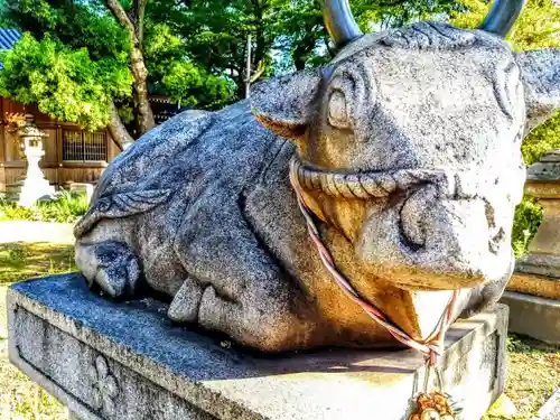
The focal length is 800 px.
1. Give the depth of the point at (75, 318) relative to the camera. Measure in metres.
2.593 metres
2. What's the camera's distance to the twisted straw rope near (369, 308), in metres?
2.011 metres
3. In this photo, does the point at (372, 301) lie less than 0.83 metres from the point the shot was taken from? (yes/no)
No
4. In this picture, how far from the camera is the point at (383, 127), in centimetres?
182.8 centimetres
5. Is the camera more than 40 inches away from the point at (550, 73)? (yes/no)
Yes
